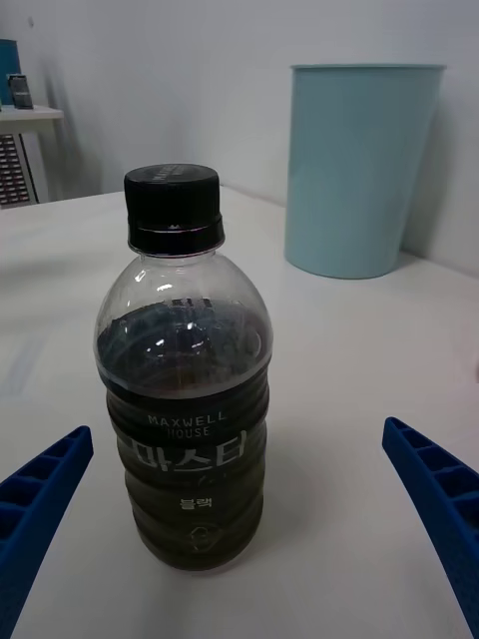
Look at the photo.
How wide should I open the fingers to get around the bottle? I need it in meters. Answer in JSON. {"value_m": 0.062}
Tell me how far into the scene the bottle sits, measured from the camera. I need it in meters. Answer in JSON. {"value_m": 0.130}
